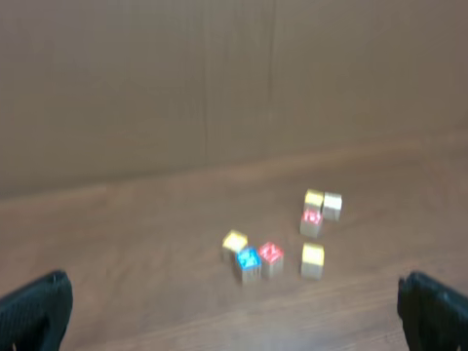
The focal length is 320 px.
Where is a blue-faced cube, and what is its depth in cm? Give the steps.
Pixel: (247, 257)
Endpoints: (244, 248), (253, 280)
Size in pixels = sqrt((253 - 244)^2 + (280 - 248)^2) = 33 px
Real size ≈ 4.7 cm
Distance from the camera = focal length * real size / size in pixels = 320 * 4.7 / 33 = 45.6 cm
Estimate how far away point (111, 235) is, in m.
0.55
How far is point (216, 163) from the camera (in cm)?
74.9
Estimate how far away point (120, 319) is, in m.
0.41
